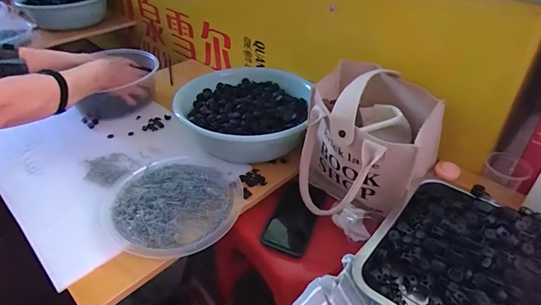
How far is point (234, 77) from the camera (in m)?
0.724
